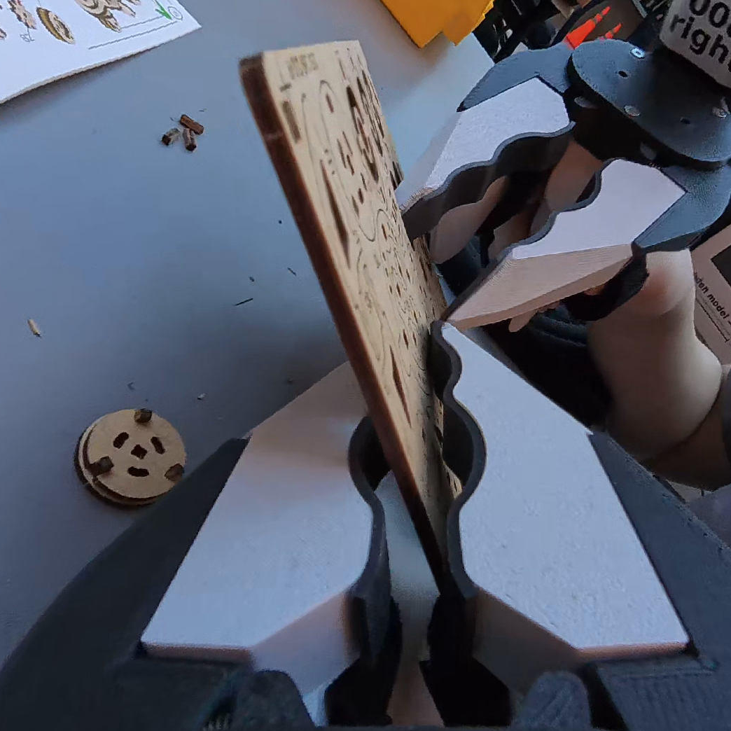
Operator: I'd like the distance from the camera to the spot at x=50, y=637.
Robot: 69 millimetres.
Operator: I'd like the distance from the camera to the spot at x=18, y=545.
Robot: 132 millimetres.
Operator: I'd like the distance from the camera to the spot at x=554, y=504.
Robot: 79 millimetres.
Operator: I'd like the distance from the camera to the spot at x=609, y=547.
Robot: 72 millimetres.
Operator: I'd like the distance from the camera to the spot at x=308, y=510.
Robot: 83 millimetres.
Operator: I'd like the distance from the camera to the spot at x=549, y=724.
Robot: 54 millimetres.
